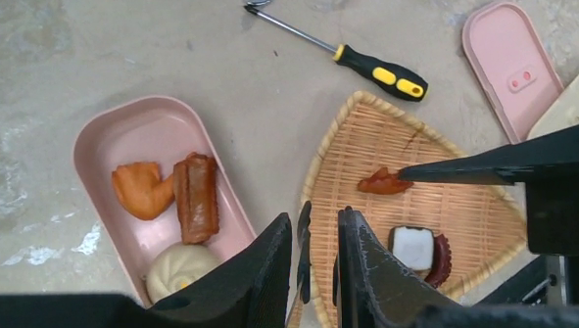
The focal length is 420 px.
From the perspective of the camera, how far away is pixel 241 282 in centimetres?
8.7

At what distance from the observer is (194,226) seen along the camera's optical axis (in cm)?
36.7

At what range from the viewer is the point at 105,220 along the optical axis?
1.146ft

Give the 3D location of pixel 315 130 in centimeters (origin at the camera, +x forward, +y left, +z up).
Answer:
(41.8, -2.7, 3.3)

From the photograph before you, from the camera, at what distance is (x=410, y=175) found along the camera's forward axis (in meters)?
0.199

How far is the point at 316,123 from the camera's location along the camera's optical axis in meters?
0.418

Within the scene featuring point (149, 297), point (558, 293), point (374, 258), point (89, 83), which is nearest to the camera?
point (374, 258)

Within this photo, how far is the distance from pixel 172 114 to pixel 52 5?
0.139 metres

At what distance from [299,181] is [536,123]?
0.268 metres

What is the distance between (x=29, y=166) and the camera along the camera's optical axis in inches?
14.77

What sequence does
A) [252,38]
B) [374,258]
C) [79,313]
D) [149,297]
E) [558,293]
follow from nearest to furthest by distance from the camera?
[79,313] → [374,258] → [558,293] → [149,297] → [252,38]

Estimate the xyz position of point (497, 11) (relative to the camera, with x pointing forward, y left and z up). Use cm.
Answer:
(45.5, -24.1, 17.8)

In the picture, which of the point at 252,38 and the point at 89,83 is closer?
the point at 89,83

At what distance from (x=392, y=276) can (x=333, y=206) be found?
0.318 metres

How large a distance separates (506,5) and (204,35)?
1.115 feet

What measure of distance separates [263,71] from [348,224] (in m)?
0.311

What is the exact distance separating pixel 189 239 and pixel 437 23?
1.120 ft

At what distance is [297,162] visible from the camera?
0.413 meters

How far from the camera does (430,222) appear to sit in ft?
1.375

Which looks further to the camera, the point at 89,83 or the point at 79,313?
the point at 89,83

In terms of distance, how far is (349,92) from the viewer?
0.427 metres

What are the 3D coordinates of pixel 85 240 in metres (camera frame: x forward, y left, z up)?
(0.378, 0.168, -0.063)

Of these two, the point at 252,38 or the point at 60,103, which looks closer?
the point at 60,103
